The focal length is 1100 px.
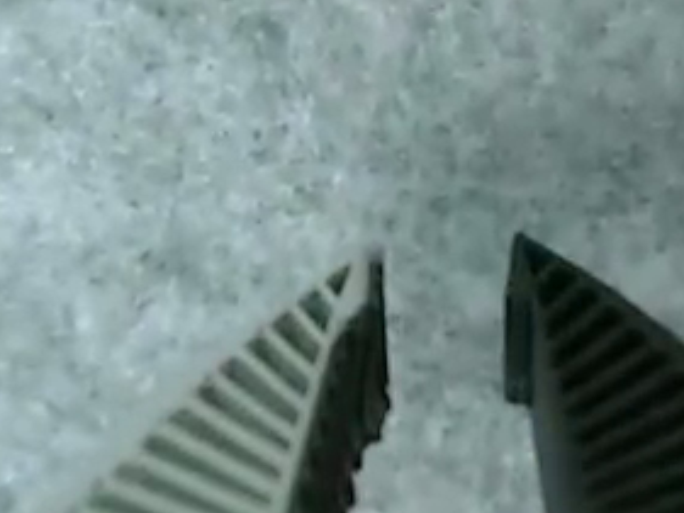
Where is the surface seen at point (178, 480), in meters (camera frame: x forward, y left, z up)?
(0.096, 0.013, -0.018)

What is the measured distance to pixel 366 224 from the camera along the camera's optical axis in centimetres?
13.5

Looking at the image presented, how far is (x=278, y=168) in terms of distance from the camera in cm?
13.3

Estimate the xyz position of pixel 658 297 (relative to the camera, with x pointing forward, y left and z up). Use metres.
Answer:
(0.134, -0.039, -0.005)

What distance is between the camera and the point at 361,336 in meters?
0.117

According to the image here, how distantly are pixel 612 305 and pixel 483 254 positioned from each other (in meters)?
0.024

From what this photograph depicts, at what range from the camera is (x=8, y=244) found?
5.49 inches

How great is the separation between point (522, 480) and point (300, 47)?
0.203ft

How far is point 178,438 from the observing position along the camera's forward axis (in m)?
0.100

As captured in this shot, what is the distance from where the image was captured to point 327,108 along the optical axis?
13.1 centimetres

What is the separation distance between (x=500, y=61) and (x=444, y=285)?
0.029 m

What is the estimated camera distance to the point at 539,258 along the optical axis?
123mm

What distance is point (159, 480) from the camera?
96mm

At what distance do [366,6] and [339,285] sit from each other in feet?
0.107

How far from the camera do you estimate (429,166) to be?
0.131 m

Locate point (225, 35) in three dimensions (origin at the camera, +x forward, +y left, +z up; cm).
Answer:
(12.9, 1.4, 2.6)

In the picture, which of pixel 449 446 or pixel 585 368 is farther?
pixel 449 446

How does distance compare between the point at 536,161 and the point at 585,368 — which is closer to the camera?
the point at 585,368

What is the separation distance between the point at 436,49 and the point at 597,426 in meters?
0.050

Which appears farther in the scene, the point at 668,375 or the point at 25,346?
the point at 25,346

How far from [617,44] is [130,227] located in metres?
0.062
